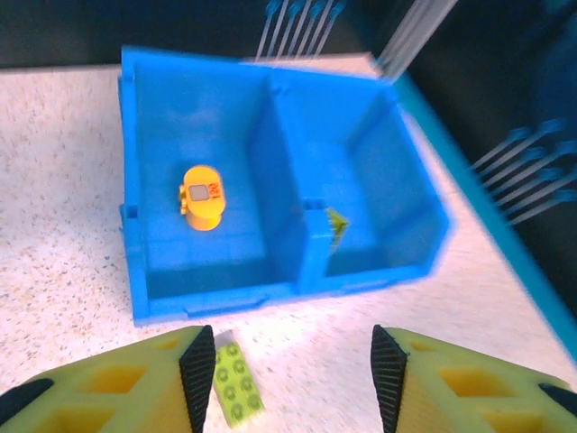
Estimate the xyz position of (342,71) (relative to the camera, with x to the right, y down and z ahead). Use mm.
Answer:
(93, -250, 608)

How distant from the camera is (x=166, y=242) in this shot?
0.363 metres

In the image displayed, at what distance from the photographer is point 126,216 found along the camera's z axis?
0.253 metres

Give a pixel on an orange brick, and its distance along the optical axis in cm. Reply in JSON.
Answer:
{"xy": [203, 195], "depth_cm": 36.6}

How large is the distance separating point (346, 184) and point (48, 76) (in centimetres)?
39.1

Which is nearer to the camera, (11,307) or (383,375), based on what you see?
(383,375)

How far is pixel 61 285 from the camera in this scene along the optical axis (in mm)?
317

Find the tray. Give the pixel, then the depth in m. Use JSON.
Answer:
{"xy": [217, 300], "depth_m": 0.302}

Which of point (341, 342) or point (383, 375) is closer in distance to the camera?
point (383, 375)

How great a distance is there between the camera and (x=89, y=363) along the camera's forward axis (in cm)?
6.9

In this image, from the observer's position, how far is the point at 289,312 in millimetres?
375

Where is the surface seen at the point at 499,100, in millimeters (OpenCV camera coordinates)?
(327, -179, 540)

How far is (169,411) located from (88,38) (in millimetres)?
479

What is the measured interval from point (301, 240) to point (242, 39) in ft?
1.151

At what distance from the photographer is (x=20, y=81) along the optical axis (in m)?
0.398

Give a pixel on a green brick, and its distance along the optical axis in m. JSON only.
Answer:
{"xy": [236, 383], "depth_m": 0.309}

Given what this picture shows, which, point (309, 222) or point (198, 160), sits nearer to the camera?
point (309, 222)

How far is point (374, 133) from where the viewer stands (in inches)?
17.87

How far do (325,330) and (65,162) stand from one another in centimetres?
33.2

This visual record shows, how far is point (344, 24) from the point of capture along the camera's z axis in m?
0.567
